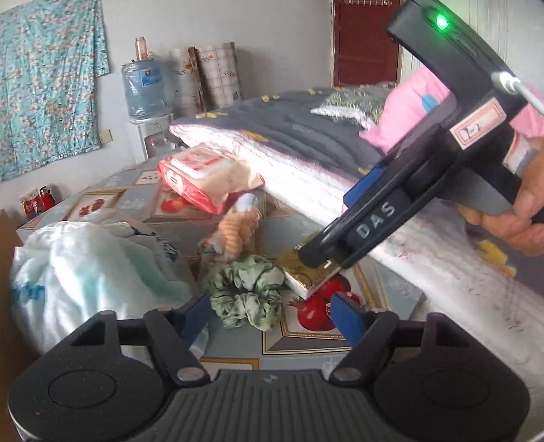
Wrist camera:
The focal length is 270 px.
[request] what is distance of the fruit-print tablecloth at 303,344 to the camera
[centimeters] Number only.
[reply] 22.9
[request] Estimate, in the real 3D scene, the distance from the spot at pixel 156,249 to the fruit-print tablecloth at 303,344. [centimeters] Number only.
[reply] 16.7
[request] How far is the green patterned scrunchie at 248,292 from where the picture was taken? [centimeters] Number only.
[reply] 26.8
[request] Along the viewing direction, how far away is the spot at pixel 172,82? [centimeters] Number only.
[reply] 159.7
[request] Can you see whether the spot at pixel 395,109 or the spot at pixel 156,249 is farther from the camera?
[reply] spot at pixel 395,109
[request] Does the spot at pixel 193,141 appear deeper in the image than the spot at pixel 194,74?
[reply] no
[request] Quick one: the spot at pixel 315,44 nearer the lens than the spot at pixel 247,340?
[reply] no
